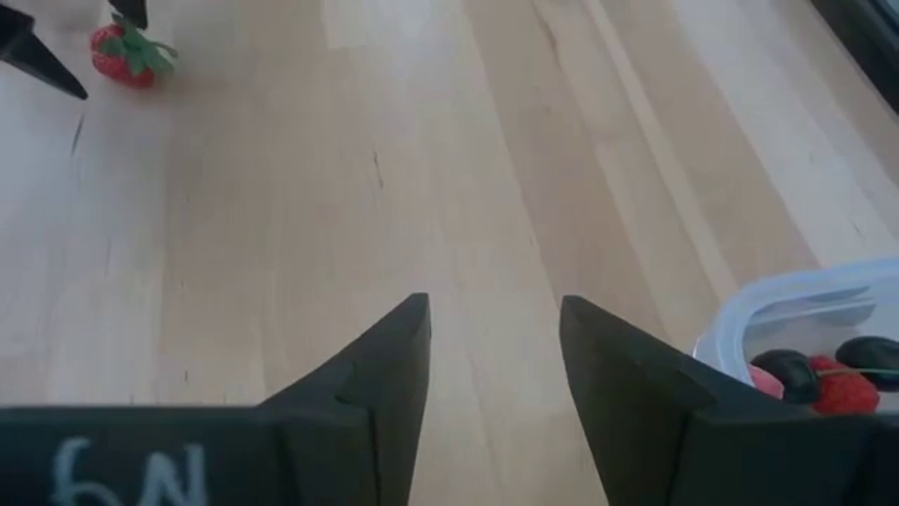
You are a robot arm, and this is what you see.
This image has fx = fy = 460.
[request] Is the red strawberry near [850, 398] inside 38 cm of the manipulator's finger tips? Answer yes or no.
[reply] yes
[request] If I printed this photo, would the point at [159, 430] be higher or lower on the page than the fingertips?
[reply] lower
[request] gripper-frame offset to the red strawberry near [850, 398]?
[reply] 15.4 cm to the right, 6.6 cm down and 5.7 cm forward
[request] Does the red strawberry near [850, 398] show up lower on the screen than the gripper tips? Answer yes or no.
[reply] yes
